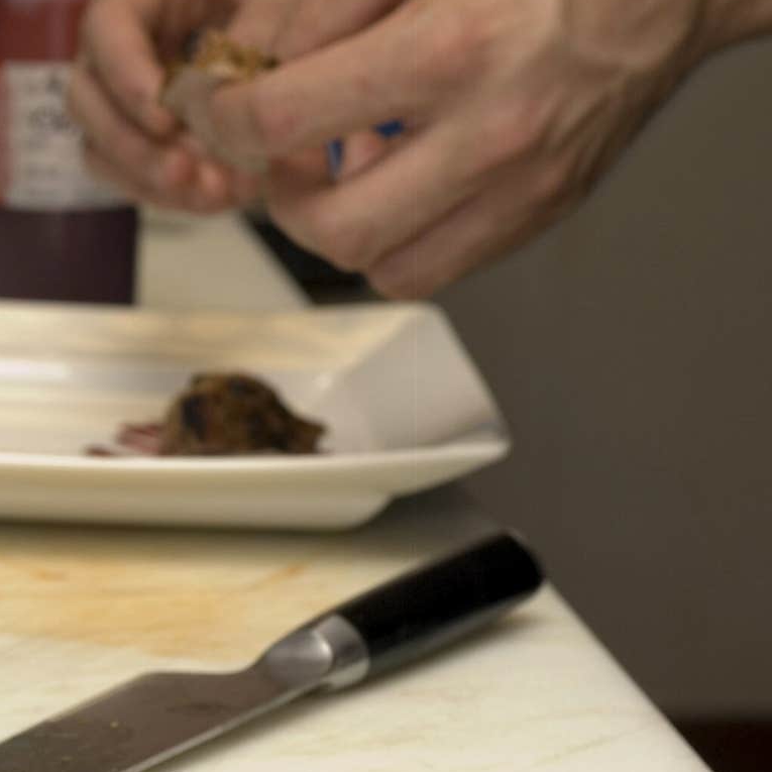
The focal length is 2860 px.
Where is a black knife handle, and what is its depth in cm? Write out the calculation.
Pixel: (442, 600)
Opposite edges: (362, 639), (535, 559)
Apparent size = sqrt((535 - 362)^2 + (639 - 559)^2) = 191 px
Actual size: about 6.5 cm
Depth = focal length * actual size / apparent size = 2860 * 6.5 / 191 = 97.3 cm
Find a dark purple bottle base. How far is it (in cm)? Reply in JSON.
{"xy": [62, 255], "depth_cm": 147.7}
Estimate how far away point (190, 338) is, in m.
1.35
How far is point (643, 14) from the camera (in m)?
1.19
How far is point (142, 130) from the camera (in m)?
1.38
